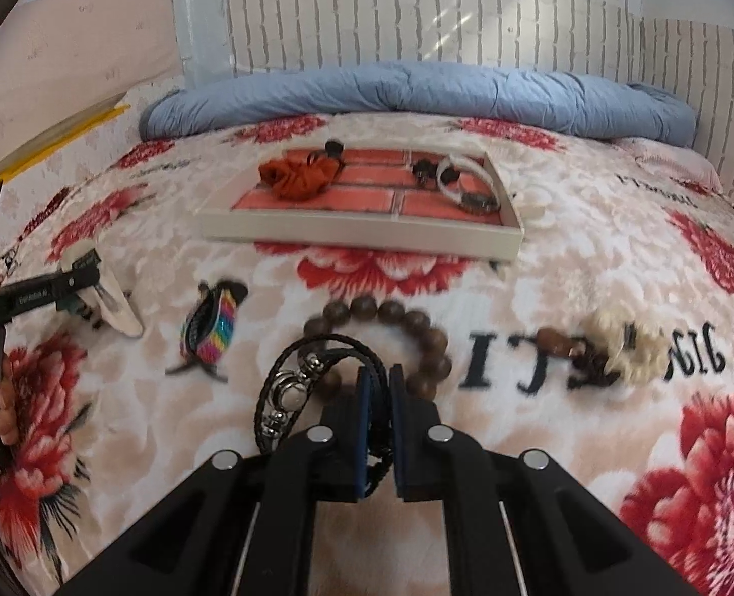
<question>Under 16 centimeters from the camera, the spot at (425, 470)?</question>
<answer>Yes.</answer>
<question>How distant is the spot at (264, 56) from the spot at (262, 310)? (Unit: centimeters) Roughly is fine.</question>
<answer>136</answer>
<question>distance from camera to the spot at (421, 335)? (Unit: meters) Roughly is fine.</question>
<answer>0.19</answer>
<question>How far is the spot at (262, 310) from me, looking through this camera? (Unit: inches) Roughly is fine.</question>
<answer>9</answer>
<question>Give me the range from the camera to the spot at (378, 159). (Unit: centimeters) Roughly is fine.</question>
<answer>45</answer>
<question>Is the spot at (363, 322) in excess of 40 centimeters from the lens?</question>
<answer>No.</answer>
